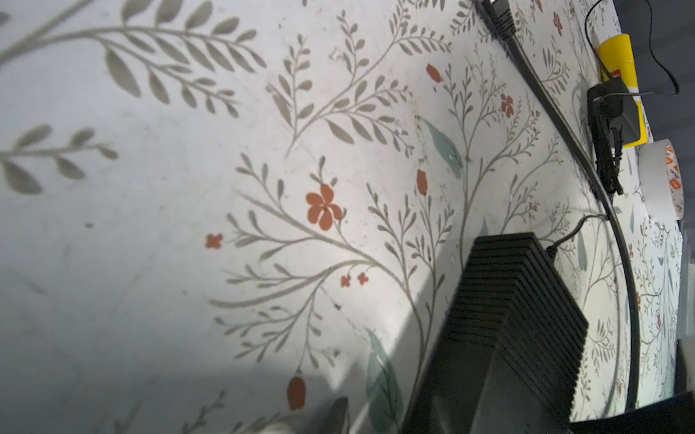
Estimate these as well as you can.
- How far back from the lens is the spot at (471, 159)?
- Approximately 15 centimetres.
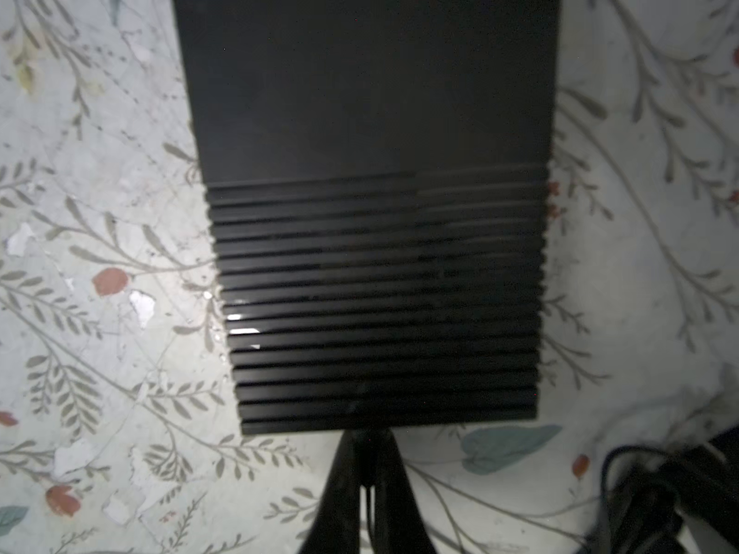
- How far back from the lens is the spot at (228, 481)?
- Approximately 11 centimetres.
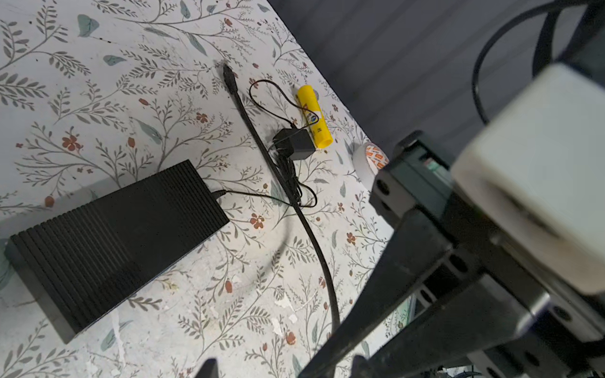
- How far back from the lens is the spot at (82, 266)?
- Approximately 19 centimetres.
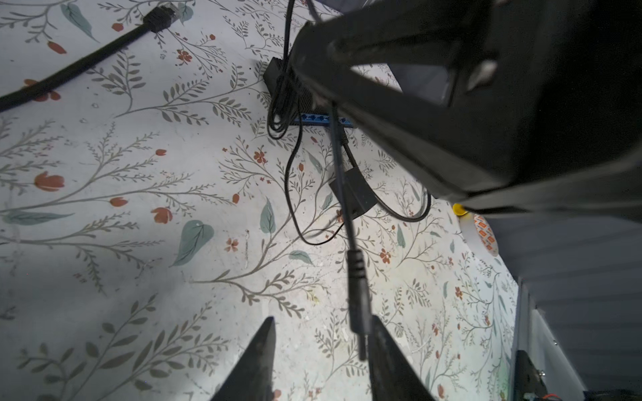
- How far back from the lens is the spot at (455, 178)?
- Approximately 7 centimetres.
